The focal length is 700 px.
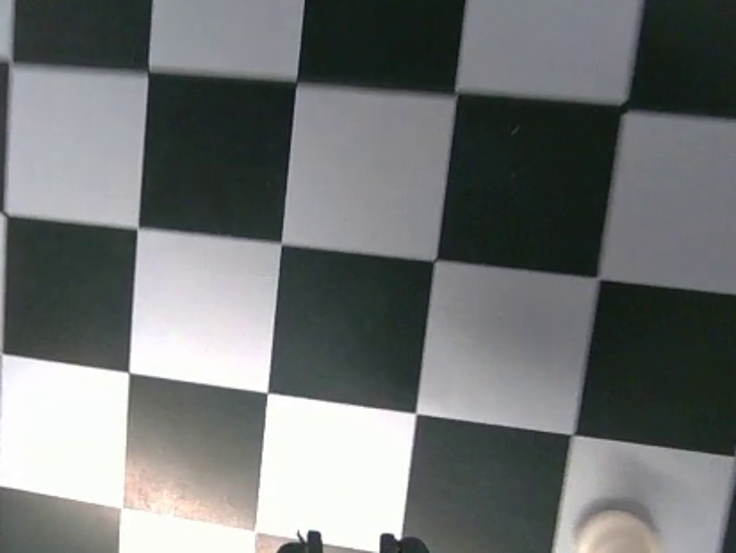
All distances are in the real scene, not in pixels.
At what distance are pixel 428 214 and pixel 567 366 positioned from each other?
0.133ft

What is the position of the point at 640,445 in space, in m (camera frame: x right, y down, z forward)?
(0.054, 0.033, 0.138)

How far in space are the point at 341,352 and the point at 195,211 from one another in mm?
42

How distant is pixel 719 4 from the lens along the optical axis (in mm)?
133

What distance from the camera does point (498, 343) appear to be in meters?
0.139

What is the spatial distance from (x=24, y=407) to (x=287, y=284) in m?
0.068

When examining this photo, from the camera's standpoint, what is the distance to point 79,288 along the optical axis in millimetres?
148

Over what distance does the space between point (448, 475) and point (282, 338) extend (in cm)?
4.4

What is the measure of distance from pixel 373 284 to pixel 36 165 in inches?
3.02

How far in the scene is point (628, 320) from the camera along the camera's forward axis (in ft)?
0.449

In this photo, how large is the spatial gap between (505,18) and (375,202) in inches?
1.64

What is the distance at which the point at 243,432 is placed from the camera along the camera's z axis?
14.6 centimetres

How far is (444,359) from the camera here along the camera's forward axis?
14.1cm

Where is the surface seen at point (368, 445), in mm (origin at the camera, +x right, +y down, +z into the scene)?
(0, 35, 143)

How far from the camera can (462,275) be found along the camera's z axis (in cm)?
13.9

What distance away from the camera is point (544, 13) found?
136 mm

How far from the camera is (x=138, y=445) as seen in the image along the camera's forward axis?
14.9 centimetres

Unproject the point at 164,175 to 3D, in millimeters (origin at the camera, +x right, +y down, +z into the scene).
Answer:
(-42, -21, 145)
